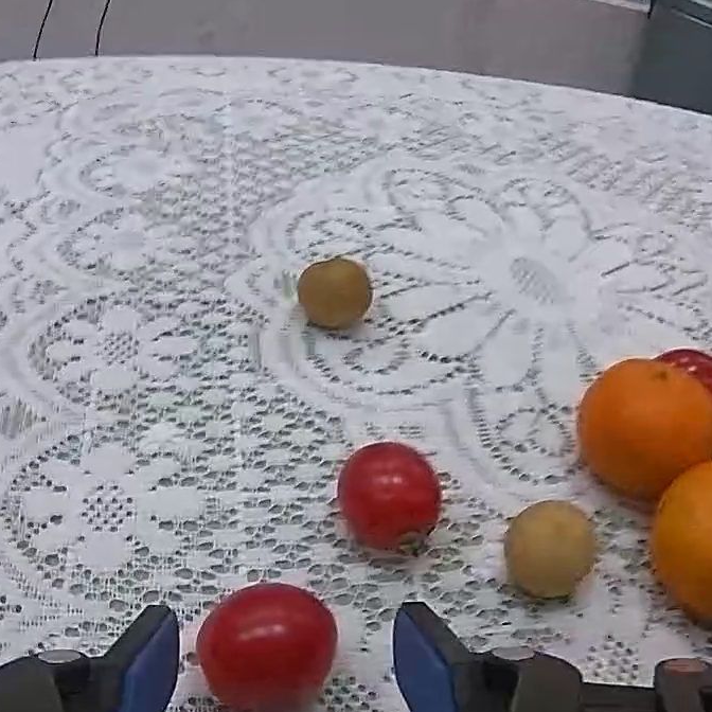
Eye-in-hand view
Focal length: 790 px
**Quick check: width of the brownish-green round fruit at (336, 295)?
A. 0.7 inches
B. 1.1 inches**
B. 1.1 inches

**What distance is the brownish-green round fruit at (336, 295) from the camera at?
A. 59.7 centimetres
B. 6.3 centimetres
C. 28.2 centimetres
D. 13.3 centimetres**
C. 28.2 centimetres

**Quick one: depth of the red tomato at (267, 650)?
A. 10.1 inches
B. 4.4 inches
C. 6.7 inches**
C. 6.7 inches

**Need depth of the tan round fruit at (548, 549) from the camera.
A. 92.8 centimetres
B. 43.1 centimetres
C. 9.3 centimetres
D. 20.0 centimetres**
D. 20.0 centimetres

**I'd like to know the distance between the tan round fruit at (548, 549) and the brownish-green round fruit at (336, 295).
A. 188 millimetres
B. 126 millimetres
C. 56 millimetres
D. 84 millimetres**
B. 126 millimetres

